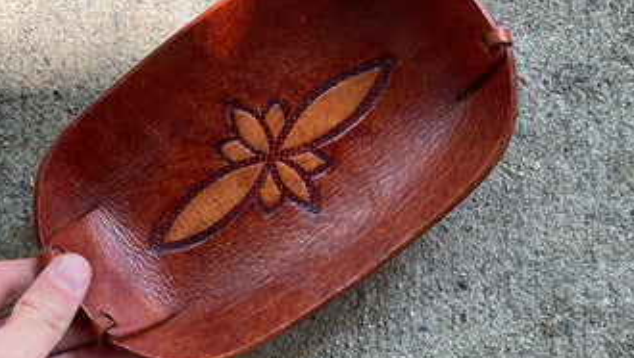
### At what distance from the camera does the leather catchall tray near (281, 147) appear?
approx. 55.0 cm

### Between the point at (120, 226) and the leather catchall tray near (281, 147), what's the distance?
approx. 8.0 cm

### Tell me the distance between the point at (248, 25) and the point at (198, 64).
approx. 2.8 cm

### the depth at the point at (481, 276)?
approx. 55.1 cm

